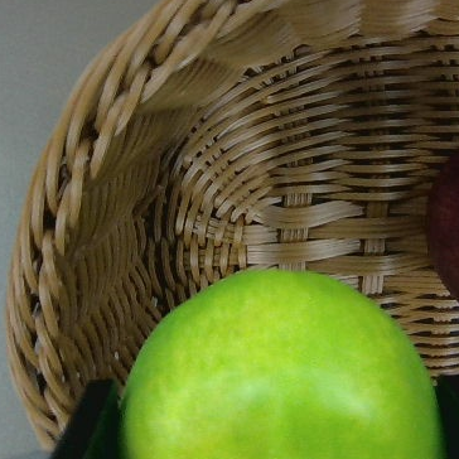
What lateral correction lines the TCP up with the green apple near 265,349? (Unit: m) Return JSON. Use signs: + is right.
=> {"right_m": -0.004}
